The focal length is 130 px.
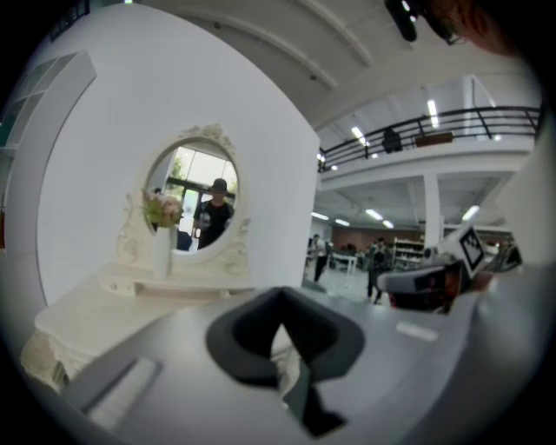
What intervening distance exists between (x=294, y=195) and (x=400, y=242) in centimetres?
678.2

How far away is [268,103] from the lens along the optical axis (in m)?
0.76

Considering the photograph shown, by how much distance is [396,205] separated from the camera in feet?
10.96

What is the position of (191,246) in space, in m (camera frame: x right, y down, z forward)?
(-0.452, 0.122, 0.602)

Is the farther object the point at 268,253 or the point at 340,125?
the point at 340,125

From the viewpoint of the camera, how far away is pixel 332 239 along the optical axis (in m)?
5.37

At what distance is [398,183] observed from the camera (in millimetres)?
2346

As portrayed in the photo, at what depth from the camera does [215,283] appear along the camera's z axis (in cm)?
52.4

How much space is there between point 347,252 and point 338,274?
1.05 meters

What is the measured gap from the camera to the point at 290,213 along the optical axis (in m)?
0.90

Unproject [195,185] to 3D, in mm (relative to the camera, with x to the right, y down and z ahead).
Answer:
(-429, -194, 600)

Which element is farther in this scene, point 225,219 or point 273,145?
point 273,145

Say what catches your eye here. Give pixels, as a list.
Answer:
- table [96, 313]

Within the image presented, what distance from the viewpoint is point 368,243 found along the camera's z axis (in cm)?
524.0

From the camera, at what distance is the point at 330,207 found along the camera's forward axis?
475.0 centimetres

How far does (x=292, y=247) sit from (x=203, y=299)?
24.93 inches

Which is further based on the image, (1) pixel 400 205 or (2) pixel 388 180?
(1) pixel 400 205

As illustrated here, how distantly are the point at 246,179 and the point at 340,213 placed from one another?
5.12 m
